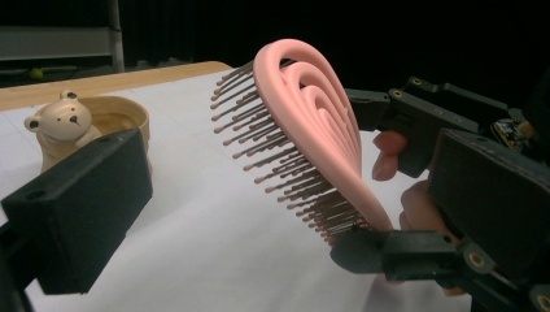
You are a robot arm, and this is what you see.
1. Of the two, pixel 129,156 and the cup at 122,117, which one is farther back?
cup at 122,117
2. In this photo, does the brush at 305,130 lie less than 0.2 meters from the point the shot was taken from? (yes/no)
Yes
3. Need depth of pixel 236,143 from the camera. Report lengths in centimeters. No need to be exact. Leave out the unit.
38
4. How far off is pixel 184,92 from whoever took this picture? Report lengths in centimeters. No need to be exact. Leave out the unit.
46
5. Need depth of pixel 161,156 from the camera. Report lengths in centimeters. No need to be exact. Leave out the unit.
32
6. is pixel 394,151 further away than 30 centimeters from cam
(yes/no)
No
